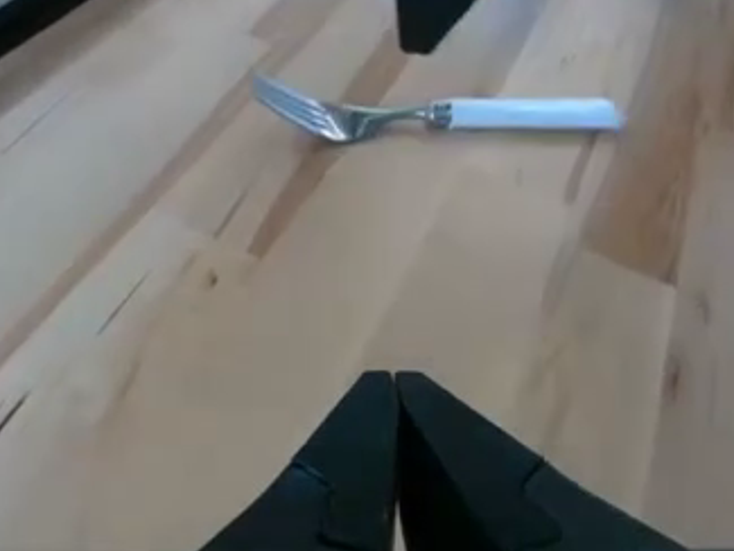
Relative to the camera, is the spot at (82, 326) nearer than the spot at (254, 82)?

Yes

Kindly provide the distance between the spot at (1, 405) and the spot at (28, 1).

roughly 0.184 metres

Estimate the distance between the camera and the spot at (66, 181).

I'd say 0.253 metres.

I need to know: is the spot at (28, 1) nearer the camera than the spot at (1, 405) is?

No

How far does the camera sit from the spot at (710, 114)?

Close to 0.359 metres.

